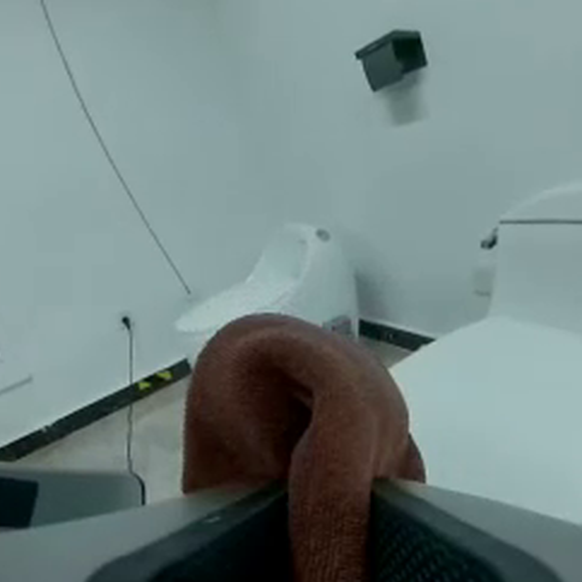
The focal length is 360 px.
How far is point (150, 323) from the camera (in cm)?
172.7
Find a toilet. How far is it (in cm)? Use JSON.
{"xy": [301, 277], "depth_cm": 118.2}
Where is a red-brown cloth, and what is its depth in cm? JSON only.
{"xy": [289, 402], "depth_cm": 10.6}
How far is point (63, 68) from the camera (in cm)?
131.7
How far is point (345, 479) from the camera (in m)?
0.089
